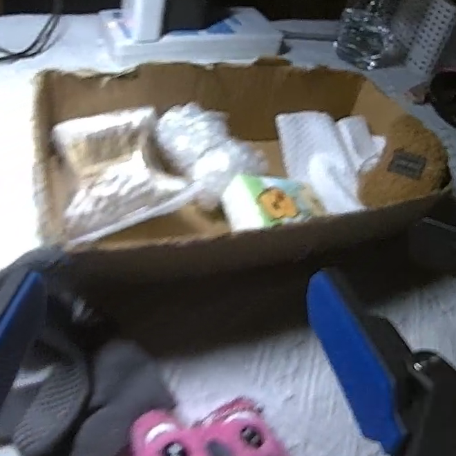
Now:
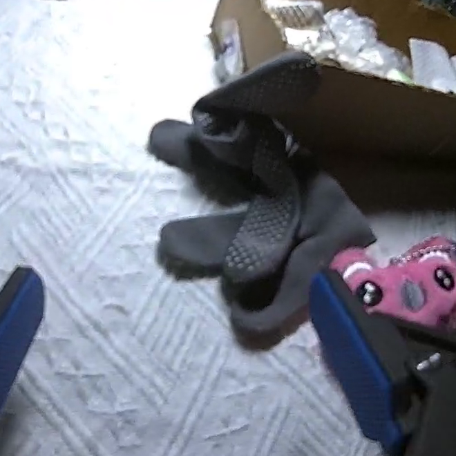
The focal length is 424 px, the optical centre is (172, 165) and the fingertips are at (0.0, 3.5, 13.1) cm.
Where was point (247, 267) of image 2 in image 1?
[29, 445]
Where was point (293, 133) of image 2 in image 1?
[86, 298]
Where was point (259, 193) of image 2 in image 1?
[59, 360]
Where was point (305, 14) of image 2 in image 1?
[121, 137]
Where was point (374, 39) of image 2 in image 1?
[223, 135]
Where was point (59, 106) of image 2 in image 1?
out of view
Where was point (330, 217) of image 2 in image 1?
[120, 388]
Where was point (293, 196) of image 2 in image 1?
[82, 369]
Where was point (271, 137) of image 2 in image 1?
[53, 314]
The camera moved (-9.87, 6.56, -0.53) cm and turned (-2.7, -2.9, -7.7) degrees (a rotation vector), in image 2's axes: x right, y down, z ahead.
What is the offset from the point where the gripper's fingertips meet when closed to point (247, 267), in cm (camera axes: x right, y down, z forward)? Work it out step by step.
Same point in image 1: (29, 445)
Lens distortion: too large to triangulate
Depth ≈ 16.2 cm
Right of the camera = (x - centre x) × depth / focal length = (247 - 172) × 16.2 / 424 = 2.9 cm
Down from the camera = (y - centre y) × depth / focal length = (267 - 165) × 16.2 / 424 = 3.9 cm
From the fingertips = (right, down, depth) - fingertips = (2.9, 3.9, 16.2) - (0.0, 3.5, 13.1) = (2.9, 0.4, 3.1) cm
Between the fingers? no
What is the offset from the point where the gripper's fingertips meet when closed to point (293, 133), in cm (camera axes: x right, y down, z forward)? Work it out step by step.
Same point in image 1: (86, 298)
Lens distortion: small
Without the rotation = (86, 298) rotated by (2.7, 2.9, 7.7) degrees = (94, 264)
Shift in x = 94 - 293 = -199 px
Pixels from centre = 94 - 172 = -78 px
Depth = (focal length × move right - pixels from centre × move ahead) / shift = (424 × (-9.87) - (-78) × (-0.53)) / (-199) = (-4184.88 - 41.34) / (-199) = -4226.22 / (-199) = 21.2 cm
Right of the camera ≈ 6.2 cm
Down from the camera ≈ -1.7 cm
From the fingertips = (right, down, depth) - fingertips = (6.2, -1.7, 21.2) - (0.0, 3.5, 13.1) = (6.2, -5.2, 8.1) cm
Between the fingers? no
